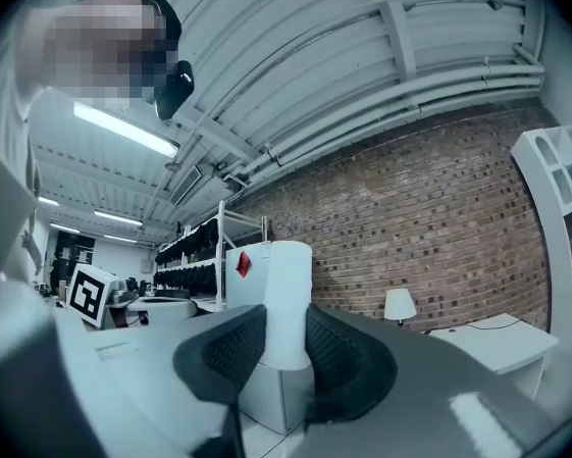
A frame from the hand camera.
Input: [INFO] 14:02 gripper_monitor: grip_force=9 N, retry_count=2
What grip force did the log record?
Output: The log recorded a grip force of 9 N.
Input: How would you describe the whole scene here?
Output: This is a wide-angle view of an industrial-style room with a brick wall, exposed pipes and bright strip lights on the ceiling. A dark gripper is in the foreground with a white cylindrical object between its jaws. Behind it are shelves filled with dark items, a white table and a lamp with a pale shade.
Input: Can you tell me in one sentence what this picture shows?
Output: A gripper with dark jaws holds a white cylindrical object in a large room with a brick wall and a white metal ceiling.
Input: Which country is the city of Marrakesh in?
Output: Morocco
Input: What distance is the cylinder @ column 289, row 302 from the camera at in centimeters?
Output: From the lens, the cylinder @ column 289, row 302 is about 10.0 centimeters away.
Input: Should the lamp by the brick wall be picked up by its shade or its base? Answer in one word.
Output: Base
